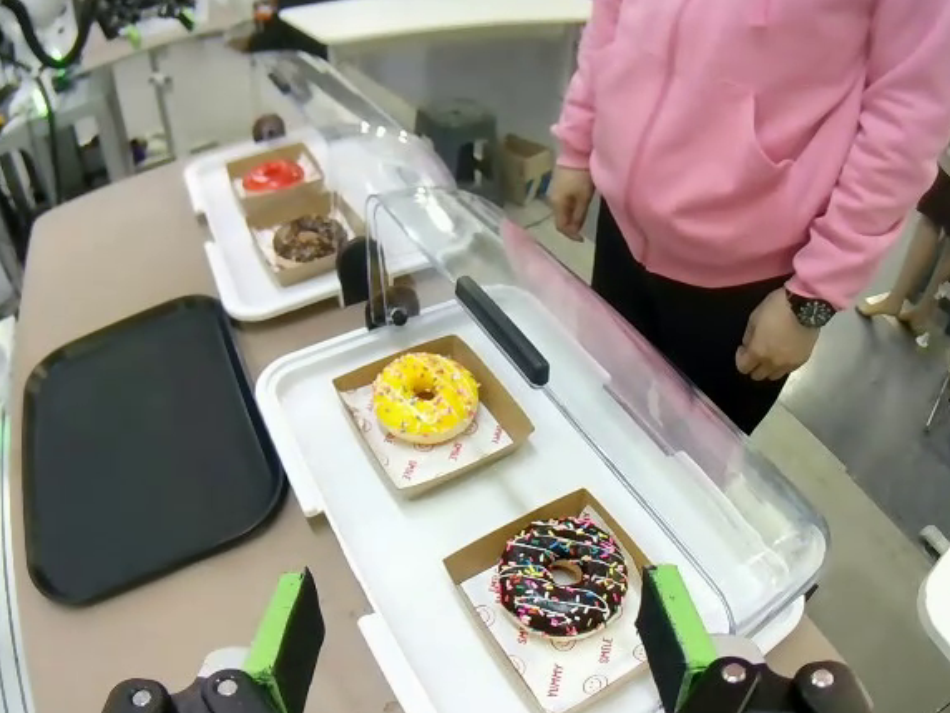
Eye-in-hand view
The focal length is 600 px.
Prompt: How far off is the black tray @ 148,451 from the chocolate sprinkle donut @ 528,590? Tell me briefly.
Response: 37.8 cm or so.

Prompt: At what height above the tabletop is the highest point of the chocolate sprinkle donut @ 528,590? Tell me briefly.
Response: Its top is 4.0 cm up.

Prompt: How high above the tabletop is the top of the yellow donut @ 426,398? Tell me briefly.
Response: It reaches 3.9 cm.

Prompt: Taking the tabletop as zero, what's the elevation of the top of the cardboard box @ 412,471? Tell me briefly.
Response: It reaches 2.2 cm.

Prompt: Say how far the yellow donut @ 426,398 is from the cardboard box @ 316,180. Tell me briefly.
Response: Around 44.0 cm, point to point.

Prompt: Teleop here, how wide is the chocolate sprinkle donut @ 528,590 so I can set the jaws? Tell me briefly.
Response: About 9.1 cm, judging by the image.

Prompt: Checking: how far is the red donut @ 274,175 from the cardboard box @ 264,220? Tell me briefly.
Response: About 10.3 cm apart.

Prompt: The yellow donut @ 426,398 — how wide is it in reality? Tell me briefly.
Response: It measures about 9.0 cm.

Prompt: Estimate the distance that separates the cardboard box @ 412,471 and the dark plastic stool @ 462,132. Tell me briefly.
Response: My estimate is 227.7 cm.

